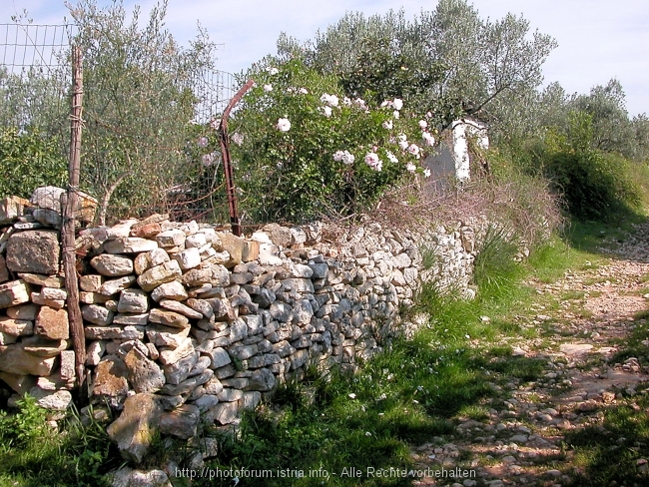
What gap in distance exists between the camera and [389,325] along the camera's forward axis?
706 cm

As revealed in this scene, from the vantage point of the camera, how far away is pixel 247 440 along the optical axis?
454 cm

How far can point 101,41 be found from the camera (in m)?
6.26

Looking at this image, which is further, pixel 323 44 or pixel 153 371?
pixel 323 44

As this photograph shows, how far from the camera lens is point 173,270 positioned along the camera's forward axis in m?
4.50

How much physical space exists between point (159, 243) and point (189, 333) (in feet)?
2.24

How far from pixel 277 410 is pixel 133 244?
5.67ft

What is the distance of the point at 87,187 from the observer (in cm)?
552

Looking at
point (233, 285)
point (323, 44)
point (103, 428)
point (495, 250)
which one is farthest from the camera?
point (323, 44)

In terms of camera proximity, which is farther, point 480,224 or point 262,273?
point 480,224

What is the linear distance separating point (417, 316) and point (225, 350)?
348 cm

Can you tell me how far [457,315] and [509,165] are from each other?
291 inches

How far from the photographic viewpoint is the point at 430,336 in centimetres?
740

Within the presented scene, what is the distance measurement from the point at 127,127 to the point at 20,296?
198 cm

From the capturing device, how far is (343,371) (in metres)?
6.02

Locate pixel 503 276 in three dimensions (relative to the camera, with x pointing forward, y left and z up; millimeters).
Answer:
(10148, -2853, -532)

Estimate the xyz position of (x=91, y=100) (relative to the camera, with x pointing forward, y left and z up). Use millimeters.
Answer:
(5734, 2097, 1289)

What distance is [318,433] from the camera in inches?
194

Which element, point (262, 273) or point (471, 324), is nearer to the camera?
point (262, 273)

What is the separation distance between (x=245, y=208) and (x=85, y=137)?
172cm

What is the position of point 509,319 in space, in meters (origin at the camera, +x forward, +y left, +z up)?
(8.52, -2.48, -1.02)

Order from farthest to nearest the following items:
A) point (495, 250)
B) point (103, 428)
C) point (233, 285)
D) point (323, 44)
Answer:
point (323, 44), point (495, 250), point (233, 285), point (103, 428)

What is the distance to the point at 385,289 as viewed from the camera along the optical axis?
281 inches
